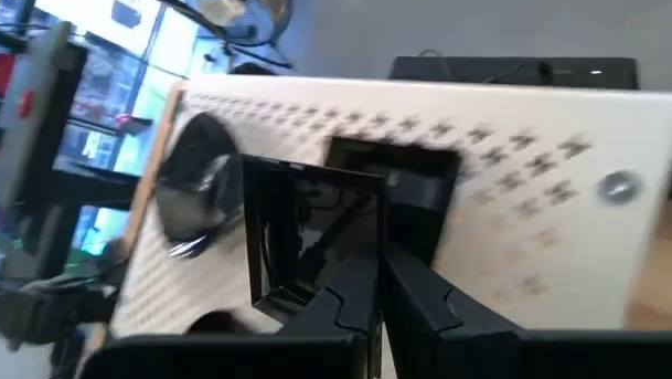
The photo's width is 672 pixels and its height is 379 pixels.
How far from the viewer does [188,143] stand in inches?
8.59

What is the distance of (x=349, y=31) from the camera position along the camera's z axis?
66.92 inches

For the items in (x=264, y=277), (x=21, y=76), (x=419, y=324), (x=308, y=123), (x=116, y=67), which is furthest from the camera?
(x=116, y=67)

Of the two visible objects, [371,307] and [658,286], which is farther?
[658,286]

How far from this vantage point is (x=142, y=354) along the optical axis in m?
0.035

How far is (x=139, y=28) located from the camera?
119.75 inches

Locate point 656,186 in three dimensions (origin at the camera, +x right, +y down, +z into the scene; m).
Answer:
(0.090, -0.001, 0.096)

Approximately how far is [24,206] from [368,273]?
1059 millimetres

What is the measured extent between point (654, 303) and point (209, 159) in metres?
0.272

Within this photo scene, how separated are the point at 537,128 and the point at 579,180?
0.022m

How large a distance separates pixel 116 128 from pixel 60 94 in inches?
101.52

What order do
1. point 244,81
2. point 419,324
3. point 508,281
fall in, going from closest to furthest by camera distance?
point 419,324 → point 508,281 → point 244,81

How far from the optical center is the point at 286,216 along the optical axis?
13.2cm

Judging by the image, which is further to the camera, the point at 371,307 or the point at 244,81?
the point at 244,81

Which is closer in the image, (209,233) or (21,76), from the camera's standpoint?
(209,233)

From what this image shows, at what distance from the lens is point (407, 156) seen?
5.46 inches

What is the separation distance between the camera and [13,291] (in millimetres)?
507

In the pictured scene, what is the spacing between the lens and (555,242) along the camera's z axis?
4.26 inches

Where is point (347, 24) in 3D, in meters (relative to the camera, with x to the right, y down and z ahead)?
(0.056, -0.790, 1.722)

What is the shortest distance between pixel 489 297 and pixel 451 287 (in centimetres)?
5.5

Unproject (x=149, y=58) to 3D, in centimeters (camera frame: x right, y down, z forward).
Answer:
(-157.5, -111.1, 307.4)

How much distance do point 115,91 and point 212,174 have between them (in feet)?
11.297

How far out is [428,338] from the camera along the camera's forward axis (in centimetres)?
6.0
